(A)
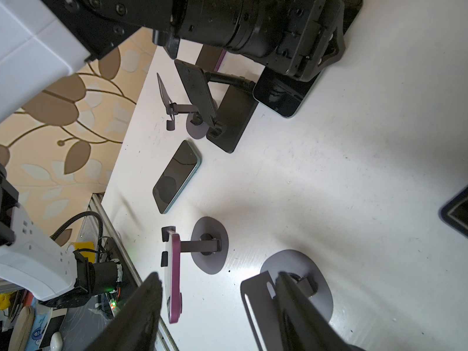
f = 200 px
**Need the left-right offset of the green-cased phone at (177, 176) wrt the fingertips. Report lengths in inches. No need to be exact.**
3 in to the left, approximately.

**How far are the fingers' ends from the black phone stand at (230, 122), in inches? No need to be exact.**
It measures 11 in.

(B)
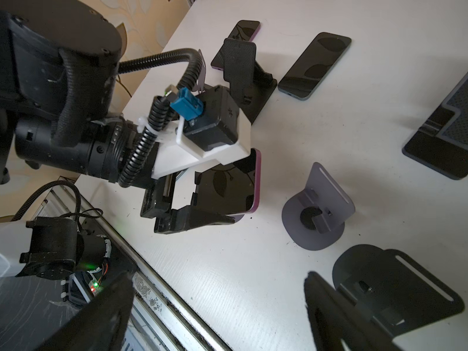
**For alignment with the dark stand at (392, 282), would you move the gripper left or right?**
Should be right.

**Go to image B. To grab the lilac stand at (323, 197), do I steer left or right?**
I'm going with right.

